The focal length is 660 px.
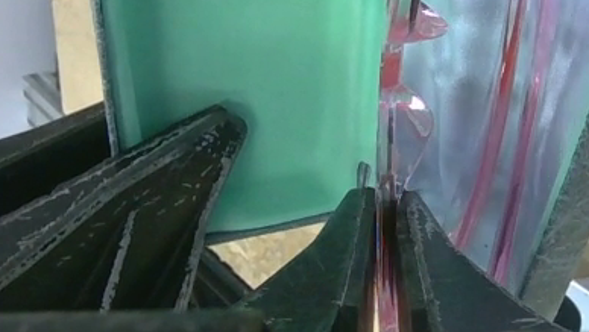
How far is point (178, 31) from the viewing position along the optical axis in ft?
0.499

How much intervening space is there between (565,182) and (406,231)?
0.030m

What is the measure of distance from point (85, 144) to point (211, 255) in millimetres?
322

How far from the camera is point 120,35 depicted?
14.5 centimetres

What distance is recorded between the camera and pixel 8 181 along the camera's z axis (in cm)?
16.3

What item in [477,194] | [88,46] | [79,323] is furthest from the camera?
[88,46]

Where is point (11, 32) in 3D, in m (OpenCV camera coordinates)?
(-0.254, -0.123, 0.633)

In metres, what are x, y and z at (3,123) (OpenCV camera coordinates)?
(-0.275, -0.043, 0.676)

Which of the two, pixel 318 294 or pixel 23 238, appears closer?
pixel 318 294

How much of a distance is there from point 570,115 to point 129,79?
9.5 centimetres

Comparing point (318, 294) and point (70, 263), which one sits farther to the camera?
point (70, 263)

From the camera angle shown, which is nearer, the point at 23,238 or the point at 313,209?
the point at 23,238

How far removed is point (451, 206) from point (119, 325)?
11.7 centimetres

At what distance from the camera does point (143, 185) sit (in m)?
0.161

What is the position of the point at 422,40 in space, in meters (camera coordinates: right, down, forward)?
(0.027, -0.027, 0.137)

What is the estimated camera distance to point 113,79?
0.151m

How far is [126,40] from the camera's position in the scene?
0.147m

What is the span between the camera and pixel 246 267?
45.3cm

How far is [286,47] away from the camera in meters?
0.163

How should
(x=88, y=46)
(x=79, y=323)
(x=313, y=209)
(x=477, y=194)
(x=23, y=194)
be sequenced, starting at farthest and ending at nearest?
1. (x=88, y=46)
2. (x=313, y=209)
3. (x=23, y=194)
4. (x=477, y=194)
5. (x=79, y=323)

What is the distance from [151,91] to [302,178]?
1.98 inches

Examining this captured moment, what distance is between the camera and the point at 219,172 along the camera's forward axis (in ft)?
0.580
